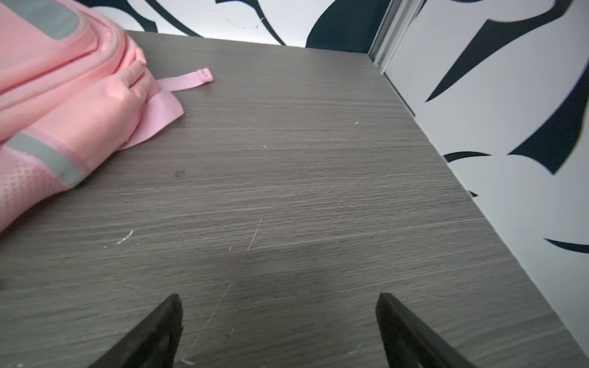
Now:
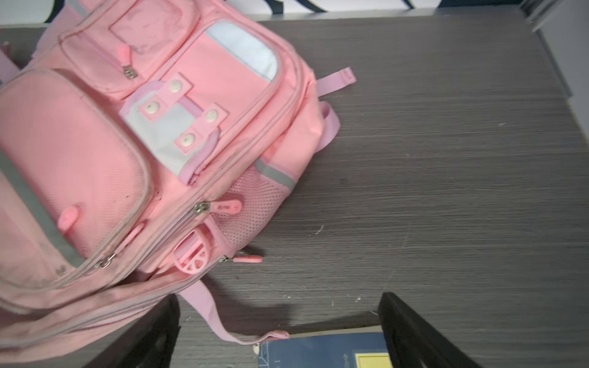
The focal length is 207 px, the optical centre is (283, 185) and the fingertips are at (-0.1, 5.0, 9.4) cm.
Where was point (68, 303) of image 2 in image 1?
out of view
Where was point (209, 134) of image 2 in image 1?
out of view
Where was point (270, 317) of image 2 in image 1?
out of view
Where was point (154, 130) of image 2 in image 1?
out of view
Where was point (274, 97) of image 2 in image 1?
[69, 62]
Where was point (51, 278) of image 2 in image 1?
out of view
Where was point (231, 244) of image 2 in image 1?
out of view
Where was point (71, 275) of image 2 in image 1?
out of view
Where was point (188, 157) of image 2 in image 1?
out of view
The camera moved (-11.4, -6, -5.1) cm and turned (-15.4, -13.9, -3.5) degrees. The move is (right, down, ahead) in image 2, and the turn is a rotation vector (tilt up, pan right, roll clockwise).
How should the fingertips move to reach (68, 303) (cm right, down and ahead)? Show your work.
Same point in image 1: out of view, so can't triangulate
Depth by eye: about 16.8 cm
Right of the camera: about -17.5 cm
Down from the camera: about 9.0 cm
Offset = (right, down, depth) - fingertips = (-17.5, 9.0, 16.8) - (-0.1, 5.0, 9.4) = (-17.4, 4.0, 7.4) cm
Between the fingers? no
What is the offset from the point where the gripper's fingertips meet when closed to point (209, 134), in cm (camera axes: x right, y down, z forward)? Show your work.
Same point in image 1: out of view, so can't triangulate
Depth by eye: about 20.2 cm
Right of the camera: about -7.2 cm
Down from the camera: about -4.6 cm
Offset = (right, down, depth) - fingertips = (-7.2, -4.6, 20.2) - (-0.1, 5.0, 9.4) = (-7.1, -9.6, 10.8) cm
Between the fingers? no
